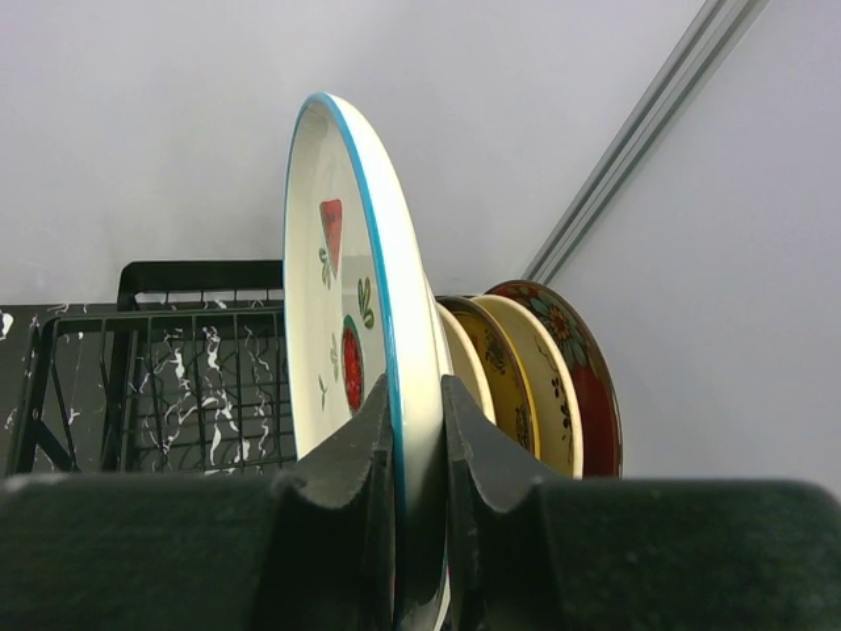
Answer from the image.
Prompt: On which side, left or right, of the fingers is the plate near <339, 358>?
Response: The plate near <339, 358>? left.

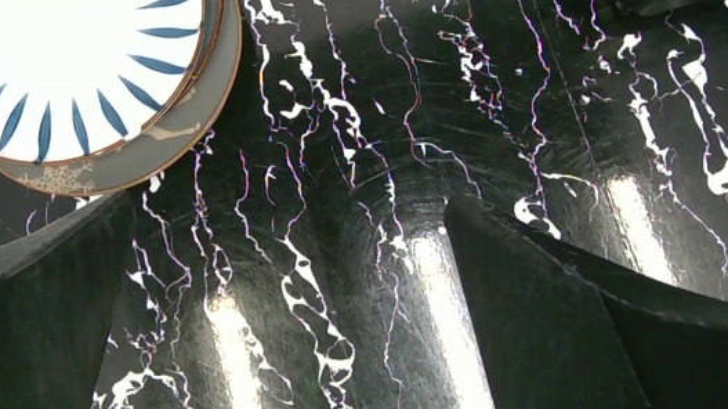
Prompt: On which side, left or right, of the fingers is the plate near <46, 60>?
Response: The plate near <46, 60>? left.

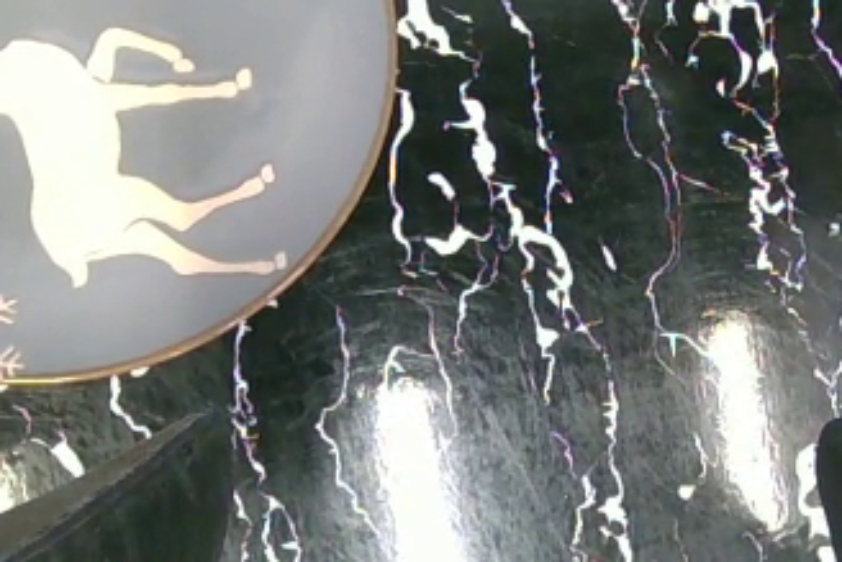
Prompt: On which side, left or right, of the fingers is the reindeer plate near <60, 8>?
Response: The reindeer plate near <60, 8>? left.

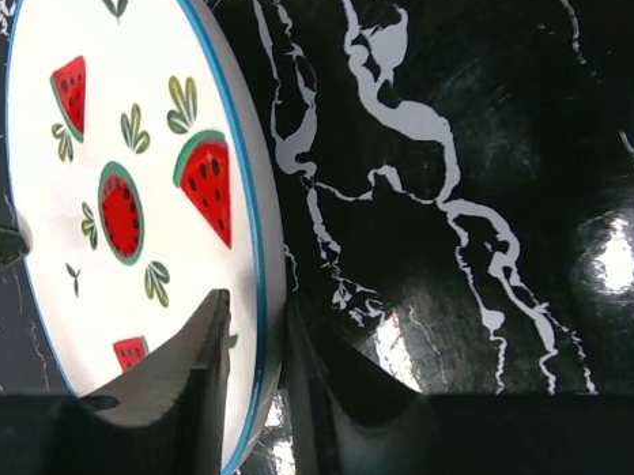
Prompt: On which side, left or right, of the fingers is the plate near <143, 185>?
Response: The plate near <143, 185>? left.

